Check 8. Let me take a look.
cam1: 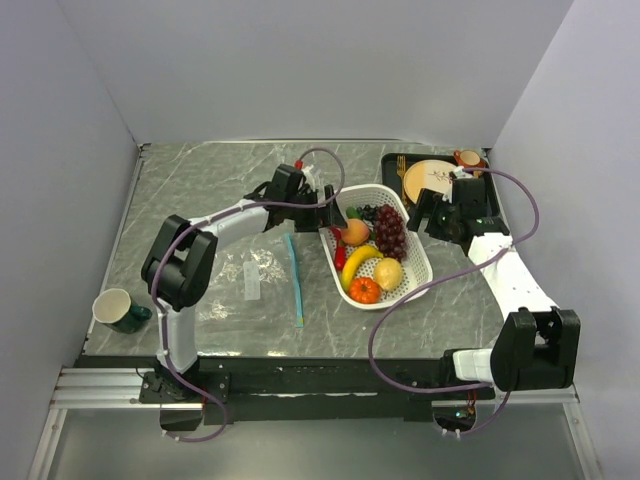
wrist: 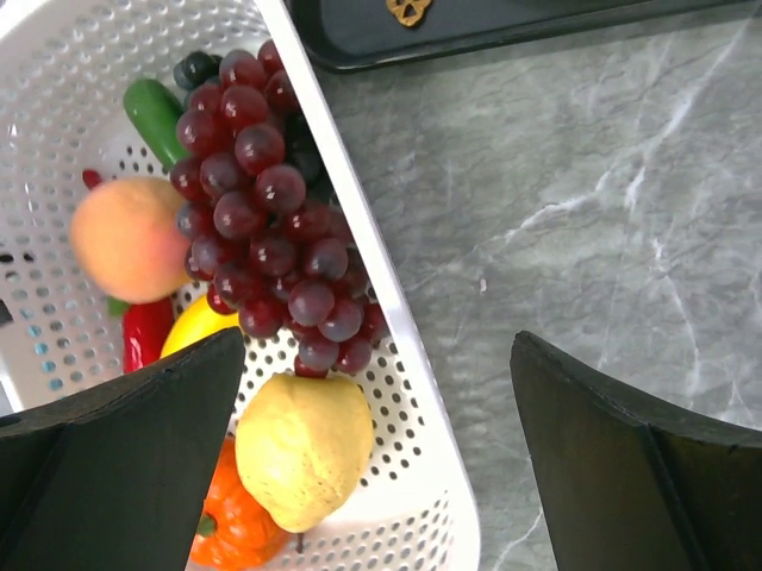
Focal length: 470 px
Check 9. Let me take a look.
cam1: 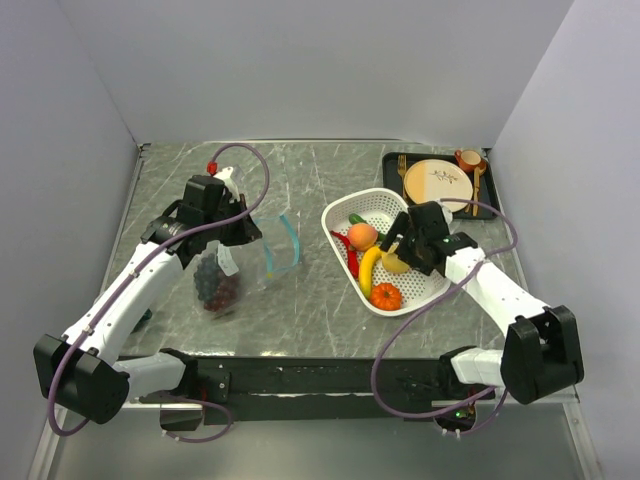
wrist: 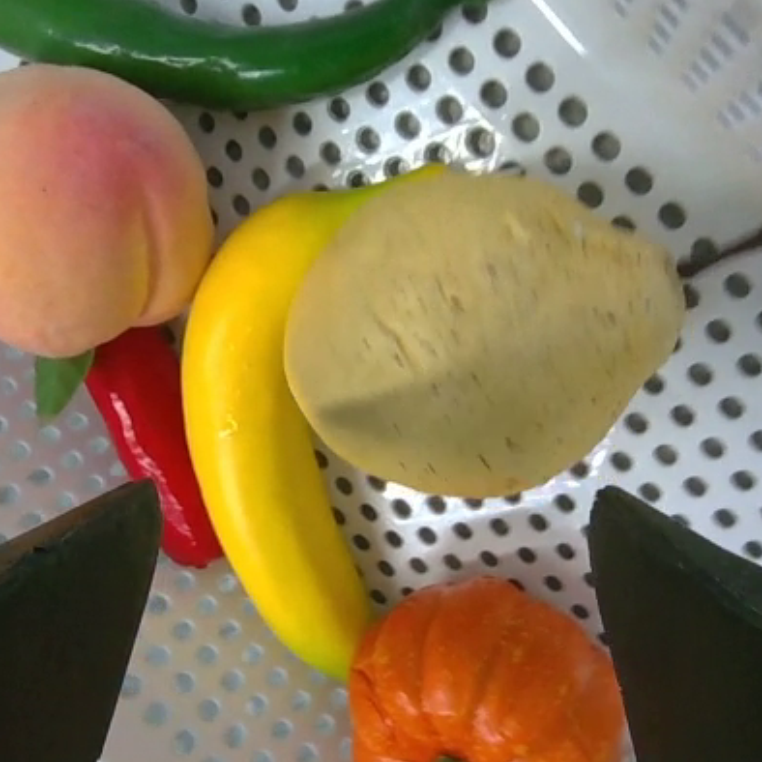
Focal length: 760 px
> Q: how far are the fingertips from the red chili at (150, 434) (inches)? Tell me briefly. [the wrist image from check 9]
4.4 inches.
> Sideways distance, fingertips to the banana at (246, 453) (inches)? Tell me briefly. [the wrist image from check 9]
Maybe 1.5 inches left.
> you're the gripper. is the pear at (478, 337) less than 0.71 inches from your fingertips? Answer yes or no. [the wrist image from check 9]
No
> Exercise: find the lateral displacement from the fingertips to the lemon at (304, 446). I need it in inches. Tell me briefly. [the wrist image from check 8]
1.5 inches left, approximately.
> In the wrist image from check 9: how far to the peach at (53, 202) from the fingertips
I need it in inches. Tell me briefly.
roughly 4.0 inches
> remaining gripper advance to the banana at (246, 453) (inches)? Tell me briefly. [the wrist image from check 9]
1.9 inches or so.
